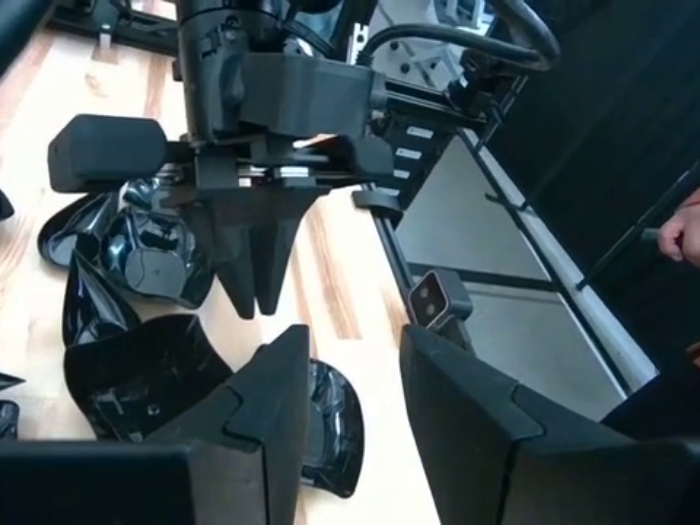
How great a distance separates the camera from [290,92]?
7.83 inches

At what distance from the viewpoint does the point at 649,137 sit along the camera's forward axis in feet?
6.511

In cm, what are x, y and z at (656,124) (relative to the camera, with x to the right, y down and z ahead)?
(121.8, -54.9, 196.3)

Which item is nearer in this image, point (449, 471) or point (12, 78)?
point (449, 471)

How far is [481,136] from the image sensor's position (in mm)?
2922

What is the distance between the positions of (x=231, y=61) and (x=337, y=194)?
31.2 centimetres

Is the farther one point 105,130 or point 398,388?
point 398,388

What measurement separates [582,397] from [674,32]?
4.754 ft

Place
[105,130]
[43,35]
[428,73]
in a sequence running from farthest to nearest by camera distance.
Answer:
1. [428,73]
2. [43,35]
3. [105,130]

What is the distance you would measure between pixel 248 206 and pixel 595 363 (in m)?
1.998

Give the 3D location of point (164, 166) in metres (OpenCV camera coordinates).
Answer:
(-0.094, -0.048, 0.232)

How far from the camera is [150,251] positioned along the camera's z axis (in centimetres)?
35.4

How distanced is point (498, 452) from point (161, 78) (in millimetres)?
622

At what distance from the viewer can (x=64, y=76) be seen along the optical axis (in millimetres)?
499

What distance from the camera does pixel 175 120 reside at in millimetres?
519

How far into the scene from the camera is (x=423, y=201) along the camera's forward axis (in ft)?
7.541

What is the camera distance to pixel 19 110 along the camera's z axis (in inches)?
17.11

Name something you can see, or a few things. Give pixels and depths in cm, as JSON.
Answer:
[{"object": "plate", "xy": [137, 270], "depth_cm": 34.2}]
